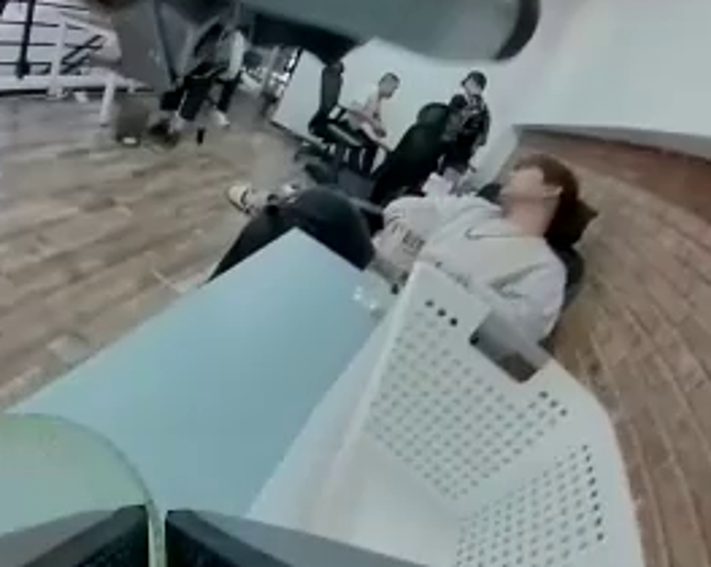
Input: Please report the distance between the lens and the table @ <223, 371>.
Output: 0.48 meters.
Input: Which is the closer of the two, the distance @ <479, 222> or point <179, 222>?
Output: The distance @ <479, 222>.
Input: How far apart, point to point, are the table @ <223, 371> and the distance @ <479, 222>?
Output: 1.20 meters.
Input: Give me the direct distance from point <212, 322> to point <87, 193>.
Output: 1.93 meters.
Input: Looking at this photo, what's the depth of point <104, 357>?
Output: 0.38 meters.
Input: Tell me if point <106, 230> is nearer to the camera than 3 meters.
Output: Yes.
